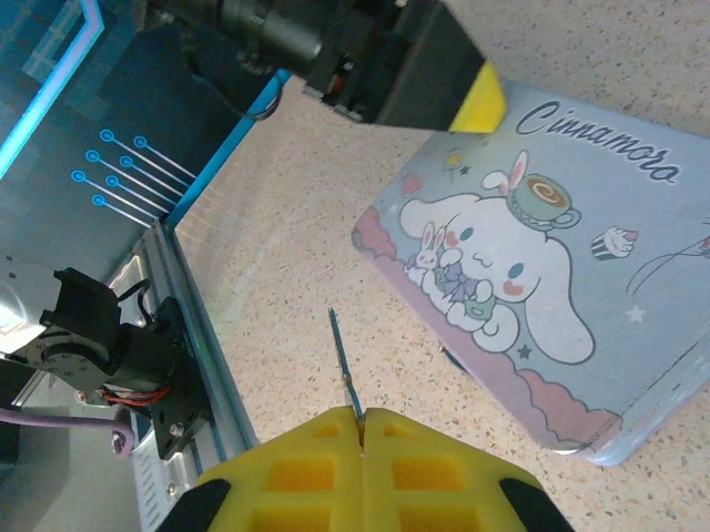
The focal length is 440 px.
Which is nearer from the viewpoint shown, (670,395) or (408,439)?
(408,439)

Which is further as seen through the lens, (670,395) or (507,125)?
(507,125)

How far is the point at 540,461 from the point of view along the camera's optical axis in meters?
0.221

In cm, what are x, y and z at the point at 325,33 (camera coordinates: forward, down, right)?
(20.8, -11.4, -1.5)

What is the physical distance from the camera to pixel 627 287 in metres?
0.160

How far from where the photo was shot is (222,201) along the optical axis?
0.586 meters

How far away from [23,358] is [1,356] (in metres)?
0.015

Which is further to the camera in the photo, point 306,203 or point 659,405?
point 306,203

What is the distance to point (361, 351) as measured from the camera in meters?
0.324

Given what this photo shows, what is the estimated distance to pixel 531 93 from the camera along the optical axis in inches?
8.92

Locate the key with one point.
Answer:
(342, 357)

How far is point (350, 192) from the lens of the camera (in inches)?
16.35

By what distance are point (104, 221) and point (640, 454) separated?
2.395 ft

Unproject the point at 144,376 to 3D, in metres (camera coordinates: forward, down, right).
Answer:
(0.423, 0.104, -0.208)

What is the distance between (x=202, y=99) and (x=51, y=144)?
0.708 feet

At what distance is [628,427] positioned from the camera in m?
0.146

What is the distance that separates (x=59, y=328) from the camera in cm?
35.7

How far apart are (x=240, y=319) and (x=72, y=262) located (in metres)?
0.417
